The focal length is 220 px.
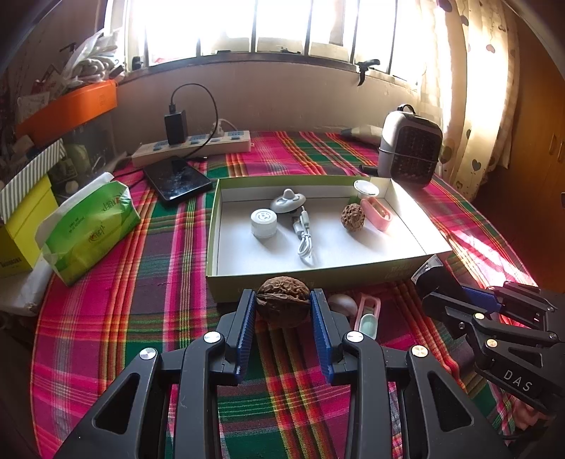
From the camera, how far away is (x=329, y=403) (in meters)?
0.116

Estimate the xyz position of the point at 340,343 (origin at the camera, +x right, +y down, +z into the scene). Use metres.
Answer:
(0.023, 0.040, 0.075)

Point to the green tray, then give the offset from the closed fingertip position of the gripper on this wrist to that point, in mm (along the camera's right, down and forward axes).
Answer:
(226, 279), offset (-39, -7, 16)

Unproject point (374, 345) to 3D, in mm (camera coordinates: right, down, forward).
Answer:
(35, 40, 71)

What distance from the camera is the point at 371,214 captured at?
250 millimetres

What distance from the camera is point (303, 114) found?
0.528m

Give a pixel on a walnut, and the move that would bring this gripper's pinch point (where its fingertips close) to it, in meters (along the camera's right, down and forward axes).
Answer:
(283,302), offset (0.001, -0.003, -0.022)

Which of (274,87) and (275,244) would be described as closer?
(275,244)

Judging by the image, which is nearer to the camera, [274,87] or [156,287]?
[156,287]

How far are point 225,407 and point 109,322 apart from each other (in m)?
0.128

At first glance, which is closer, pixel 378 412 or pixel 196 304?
pixel 378 412

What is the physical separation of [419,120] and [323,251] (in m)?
0.273

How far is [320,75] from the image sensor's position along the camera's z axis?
455mm

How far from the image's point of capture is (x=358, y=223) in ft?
0.744

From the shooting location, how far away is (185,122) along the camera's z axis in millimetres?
367

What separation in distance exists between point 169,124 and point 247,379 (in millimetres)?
436

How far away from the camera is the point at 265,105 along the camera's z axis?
19.34 inches

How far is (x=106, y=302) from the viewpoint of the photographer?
0.505ft

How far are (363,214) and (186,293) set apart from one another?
0.198 meters
